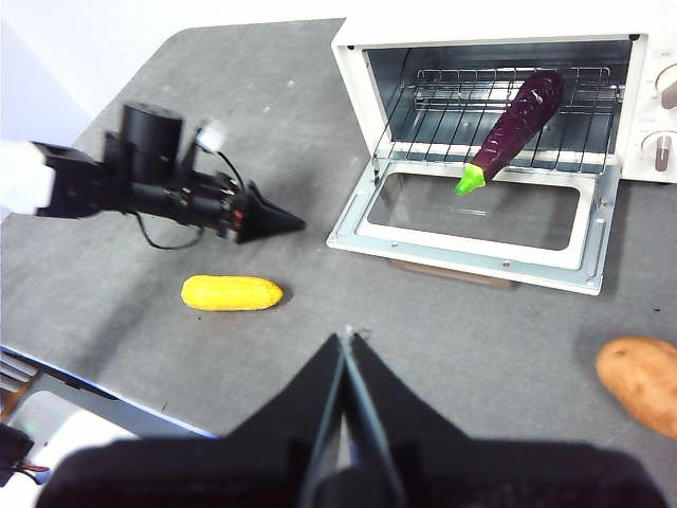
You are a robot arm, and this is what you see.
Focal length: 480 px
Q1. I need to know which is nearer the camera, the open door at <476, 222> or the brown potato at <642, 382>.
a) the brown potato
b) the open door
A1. a)

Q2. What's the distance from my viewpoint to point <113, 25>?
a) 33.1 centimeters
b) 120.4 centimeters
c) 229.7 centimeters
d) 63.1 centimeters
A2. b)

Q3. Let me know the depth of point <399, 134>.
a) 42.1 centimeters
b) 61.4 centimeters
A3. b)

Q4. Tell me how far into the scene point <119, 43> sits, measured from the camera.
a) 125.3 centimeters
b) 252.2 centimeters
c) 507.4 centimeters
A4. a)

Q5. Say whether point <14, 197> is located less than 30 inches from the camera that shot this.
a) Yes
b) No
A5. a)

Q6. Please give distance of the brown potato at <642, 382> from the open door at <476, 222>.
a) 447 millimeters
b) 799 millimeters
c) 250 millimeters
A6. c)

